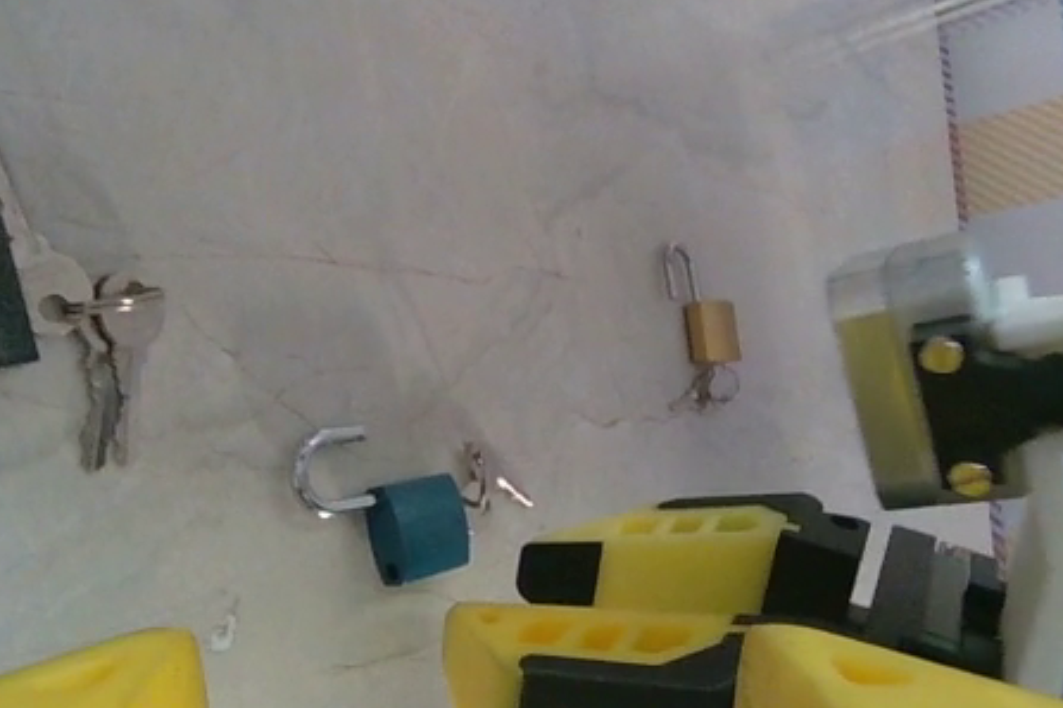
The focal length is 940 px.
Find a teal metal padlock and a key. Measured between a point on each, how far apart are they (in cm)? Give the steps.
Teal metal padlock: at (414, 519), depth ≈ 22.8 cm
Key: at (129, 317), depth ≈ 19.3 cm
Difference in the image plane ≈ 7.5 cm
Depth difference = 22.8 − 19.3 = 3.5 cm
Distance = √(difference in the image plane² + depth difference²) = √(7.5² + 3.5²) = 8.3 cm
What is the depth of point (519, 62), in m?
0.312
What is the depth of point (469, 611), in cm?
19.0
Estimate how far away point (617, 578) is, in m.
0.215
